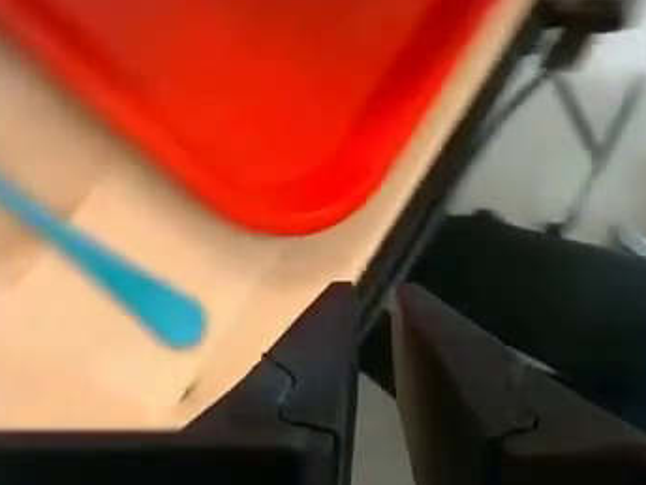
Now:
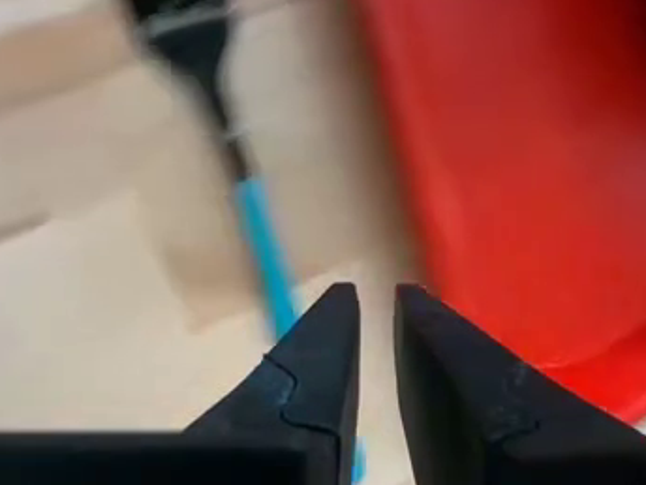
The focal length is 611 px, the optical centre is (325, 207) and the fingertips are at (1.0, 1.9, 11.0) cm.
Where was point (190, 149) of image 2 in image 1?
out of view
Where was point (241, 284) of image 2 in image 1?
[25, 241]
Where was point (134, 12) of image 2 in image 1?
out of view
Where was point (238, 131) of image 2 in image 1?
out of view
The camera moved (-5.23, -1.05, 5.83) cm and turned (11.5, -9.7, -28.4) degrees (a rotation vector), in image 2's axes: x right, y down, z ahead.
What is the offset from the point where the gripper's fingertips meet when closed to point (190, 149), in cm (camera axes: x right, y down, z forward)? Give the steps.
In image 1: out of view, so can't triangulate
Estimated depth ≈ 16.2 cm
Right of the camera = (x − centre x) × depth ÷ focal length = (190 − 325) × 16.2 ÷ 611 = -3.6 cm
Down from the camera = (y − centre y) × depth ÷ focal length = (149 − 207) × 16.2 ÷ 611 = -1.5 cm
Offset = (right, down, depth) − fingertips = (-3.6, -1.5, 16.2) − (1.0, 1.9, 11.0) = (-4.6, -3.4, 5.2) cm
Would closing now pinch that exact spot? no
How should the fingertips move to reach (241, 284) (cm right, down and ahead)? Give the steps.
In image 1: (25, 241)
Lens distortion: small
Without the rotation = (25, 241) rotated by (-11.5, 9.7, 28.4) degrees = (129, 240)
Parallax in x = 129 − 241 = -112 px
Pixels from centre = 129 − 325 = -196 px
Depth = (focal length × move right − pixels from centre × move ahead) ÷ parallax = (611 × (-5.23) − (-196) × 5.83) ÷ (-112) = (-3195.53 − (-1142.68)) ÷ (-112) = -2052.85 ÷ (-112) = 18.3 cm
Right of the camera = (x − centre x) × depth ÷ focal length = (241 − 325) × 18.3 ÷ 611 = -2.5 cm
Down from the camera = (y − centre y) × depth ÷ focal length = (284 − 207) × 18.3 ÷ 611 = 2.3 cm
Offset = (right, down, depth) − fingertips = (-2.5, 2.3, 18.3) − (1.0, 1.9, 11.0) = (-3.5, 0.4, 7.3) cm
Would closing now pinch that exact spot? no
